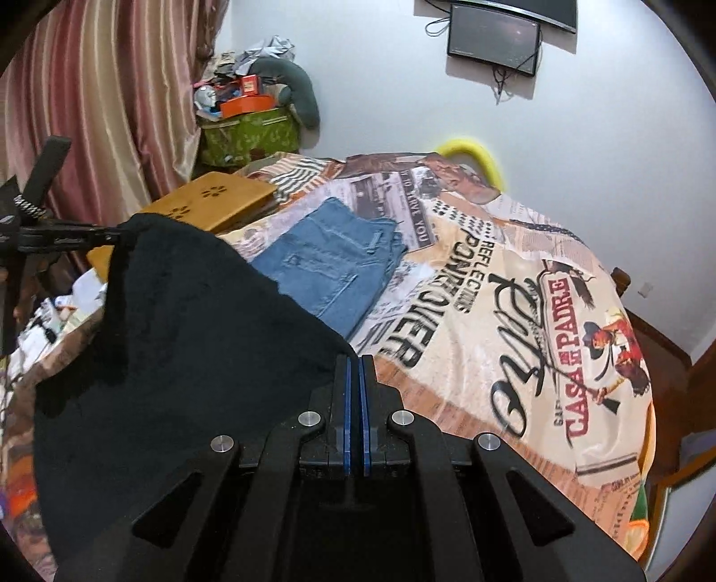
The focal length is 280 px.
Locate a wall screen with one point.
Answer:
[492,40]

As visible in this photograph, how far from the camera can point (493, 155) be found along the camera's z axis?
1.076 metres

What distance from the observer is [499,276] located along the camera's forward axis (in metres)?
0.407

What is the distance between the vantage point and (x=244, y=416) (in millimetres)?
120

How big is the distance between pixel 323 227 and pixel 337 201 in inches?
3.06

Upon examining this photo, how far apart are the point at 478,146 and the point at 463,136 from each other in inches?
3.44

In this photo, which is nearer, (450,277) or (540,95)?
(450,277)

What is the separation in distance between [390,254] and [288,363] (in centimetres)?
31.1

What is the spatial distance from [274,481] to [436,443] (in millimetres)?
42

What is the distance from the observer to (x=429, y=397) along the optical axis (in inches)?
9.88

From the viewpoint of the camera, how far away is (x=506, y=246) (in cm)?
43.9

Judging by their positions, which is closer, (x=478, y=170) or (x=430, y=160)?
(x=430, y=160)

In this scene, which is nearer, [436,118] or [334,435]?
[334,435]

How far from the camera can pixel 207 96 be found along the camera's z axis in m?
1.226

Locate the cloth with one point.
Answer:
(178, 336)

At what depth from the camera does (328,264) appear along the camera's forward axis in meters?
0.417

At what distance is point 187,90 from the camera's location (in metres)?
1.101

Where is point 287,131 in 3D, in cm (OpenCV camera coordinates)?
(-37.3, -98.8, 141.5)

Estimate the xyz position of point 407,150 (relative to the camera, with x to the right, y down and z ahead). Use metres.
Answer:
(0.307, -0.774, 1.297)
